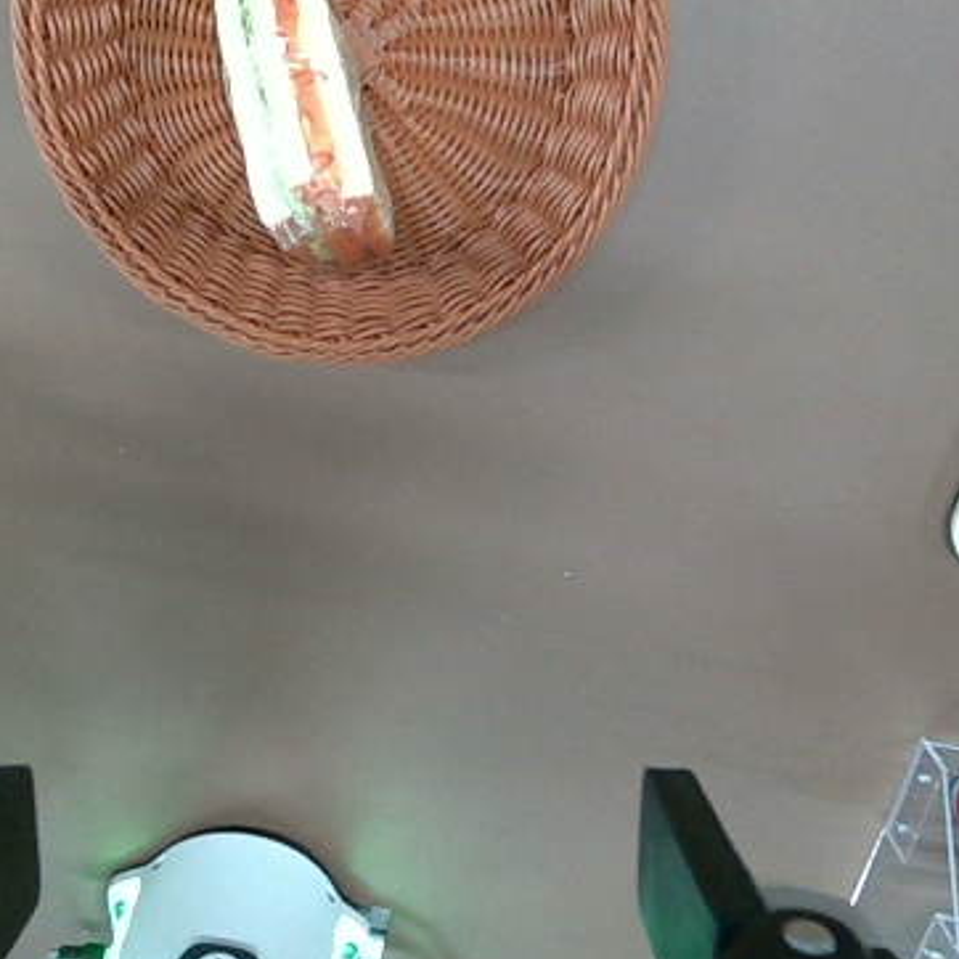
Give a pixel on the basket, and its distance along the optical axis in meters.
(x=499, y=43), 0.496 meters
At which pixel can you see the sandwich, and how far away, in meters?
(x=305, y=99), 0.423 meters
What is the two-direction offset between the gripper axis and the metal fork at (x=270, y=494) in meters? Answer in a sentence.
I don't see any metal fork in this image.
